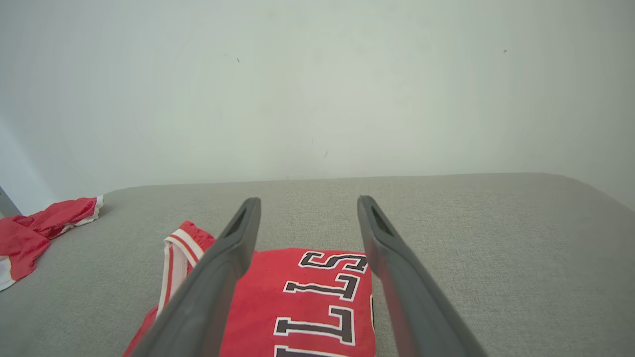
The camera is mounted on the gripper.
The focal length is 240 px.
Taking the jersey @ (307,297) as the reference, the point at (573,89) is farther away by 25.5 cm.
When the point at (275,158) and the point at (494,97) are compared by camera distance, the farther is the point at (275,158).
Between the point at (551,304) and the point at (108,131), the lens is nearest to the point at (551,304).
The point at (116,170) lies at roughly 77.6 cm from the camera.
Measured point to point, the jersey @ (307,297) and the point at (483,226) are 23.9 cm apart.
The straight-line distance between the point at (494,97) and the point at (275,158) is 52.3 cm.
